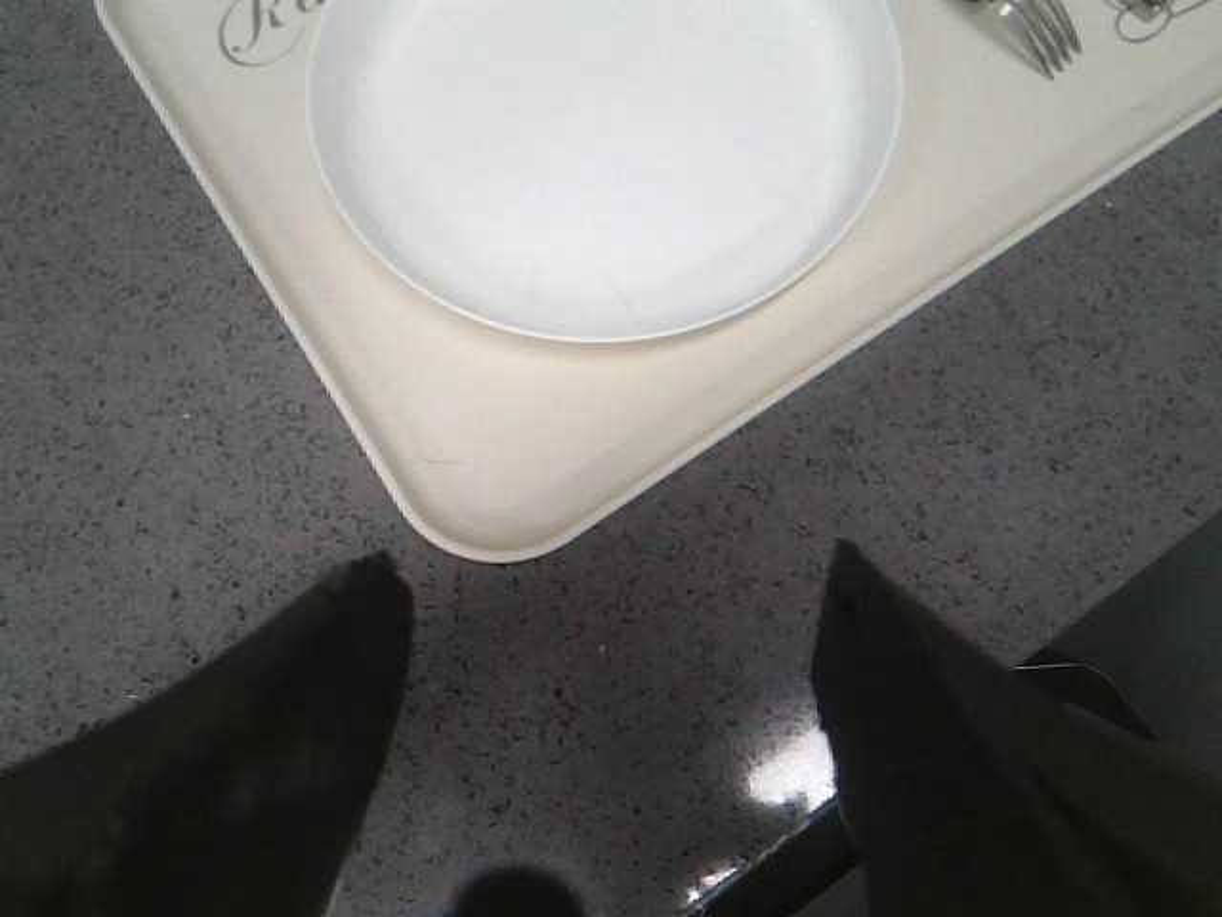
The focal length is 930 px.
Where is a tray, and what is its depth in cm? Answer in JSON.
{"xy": [506, 440], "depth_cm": 27.8}
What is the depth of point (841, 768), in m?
0.110
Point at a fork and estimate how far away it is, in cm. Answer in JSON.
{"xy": [1051, 37], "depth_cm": 31.7}
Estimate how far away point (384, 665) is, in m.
0.109
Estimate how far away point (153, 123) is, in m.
0.320
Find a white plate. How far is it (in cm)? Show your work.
Pixel: (579, 170)
Edges: (321, 170), (883, 170)
Apparent span = 883 - 321 = 562 px
Real span ~ 17.3 cm
Depth = focal length * real span / apparent span = 930 * 17.3 / 562 = 28.6 cm
